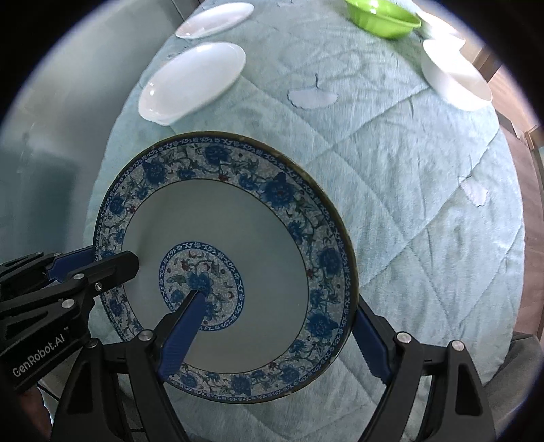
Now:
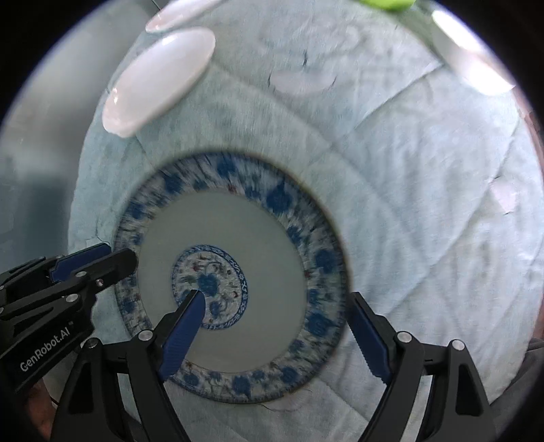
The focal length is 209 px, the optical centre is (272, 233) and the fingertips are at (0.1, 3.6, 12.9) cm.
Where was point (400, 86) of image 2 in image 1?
[388, 104]
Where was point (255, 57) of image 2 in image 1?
[277, 75]
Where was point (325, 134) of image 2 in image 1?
[328, 138]
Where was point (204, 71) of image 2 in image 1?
[235, 81]
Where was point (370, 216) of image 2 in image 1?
[359, 197]
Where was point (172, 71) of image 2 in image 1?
[206, 77]
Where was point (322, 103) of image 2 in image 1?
[327, 115]
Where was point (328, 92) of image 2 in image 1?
[332, 107]
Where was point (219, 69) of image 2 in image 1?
[247, 81]
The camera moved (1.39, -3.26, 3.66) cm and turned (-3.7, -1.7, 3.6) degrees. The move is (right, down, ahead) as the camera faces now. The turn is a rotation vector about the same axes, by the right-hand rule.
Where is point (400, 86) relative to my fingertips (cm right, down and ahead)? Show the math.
Same point in image 1: (388, 104)
Lens distortion: too large to triangulate
Depth ≈ 11.1 cm
Right of the camera ≈ 10.1 cm
Down from the camera ≈ -11.6 cm
From the fingertips = (right, down, depth) - fingertips = (10.1, -11.6, 11.1) - (0.1, 3.6, 12.9) = (10.0, -15.2, -1.8) cm
Between the fingers? no
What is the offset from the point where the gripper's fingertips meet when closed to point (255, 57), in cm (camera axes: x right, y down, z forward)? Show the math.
Same point in image 1: (277, 75)
Lens distortion: too large to triangulate
Depth ≈ 13.3 cm
Right of the camera ≈ -1.5 cm
Down from the camera ≈ -15.2 cm
From the fingertips = (right, down, depth) - fingertips = (-1.5, -15.2, 13.3) - (0.1, 3.6, 12.9) = (-1.6, -18.8, 0.4) cm
Between the fingers? no
